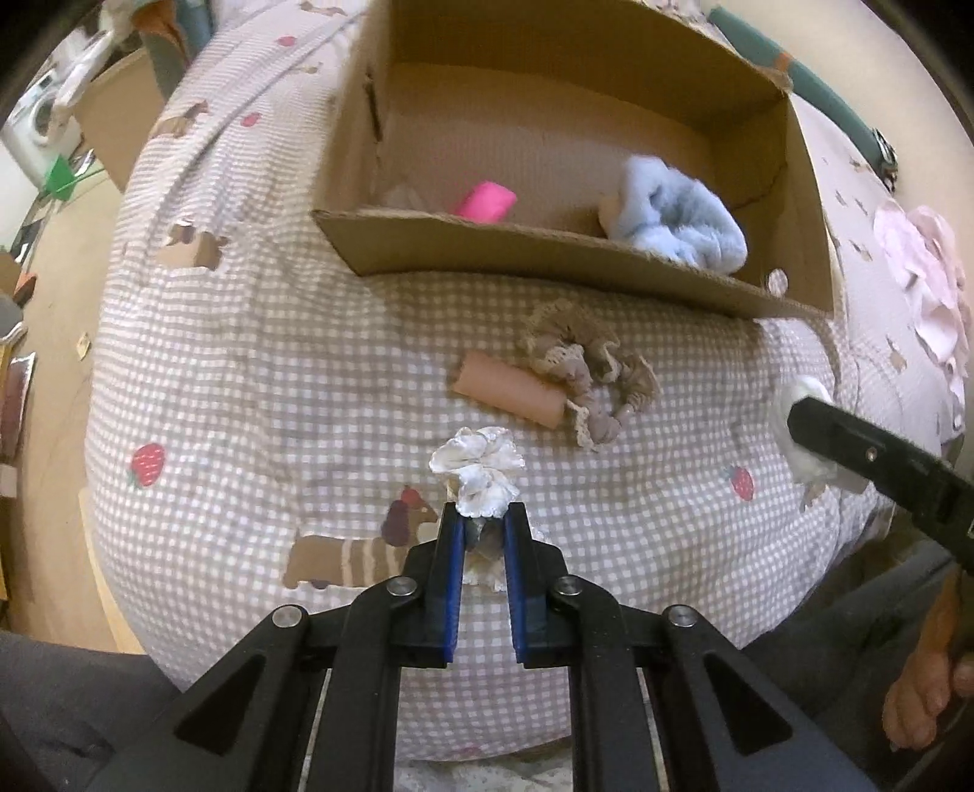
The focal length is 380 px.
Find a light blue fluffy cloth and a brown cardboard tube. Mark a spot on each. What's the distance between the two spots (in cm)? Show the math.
Light blue fluffy cloth: at (664, 212), depth ≈ 17.5 cm
Brown cardboard tube: at (495, 383), depth ≈ 16.7 cm
Difference across the image ≈ 14.2 cm
Depth difference = 17.5 - 16.7 = 0.8 cm
Total distance = sqrt(difference across the image^2 + depth difference^2) = sqrt(14.2^2 + 0.8^2) = 14.2 cm
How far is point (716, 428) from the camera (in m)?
0.195
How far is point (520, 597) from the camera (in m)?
0.077
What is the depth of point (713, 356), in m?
0.197
